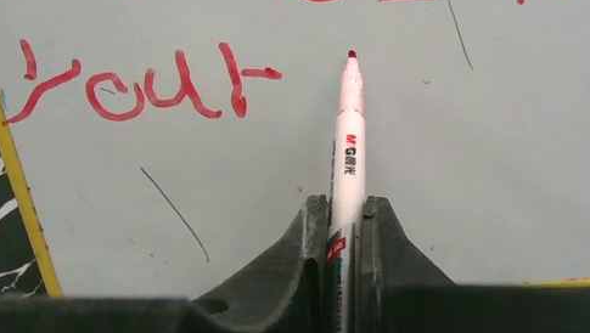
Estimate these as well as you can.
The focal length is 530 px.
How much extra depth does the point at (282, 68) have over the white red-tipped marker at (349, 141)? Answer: Around 52 mm
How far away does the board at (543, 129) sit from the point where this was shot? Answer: Around 216 mm
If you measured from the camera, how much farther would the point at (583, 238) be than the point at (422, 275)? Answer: Around 162 mm
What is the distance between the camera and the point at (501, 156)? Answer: Around 223 mm
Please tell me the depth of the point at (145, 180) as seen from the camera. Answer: Around 230 mm
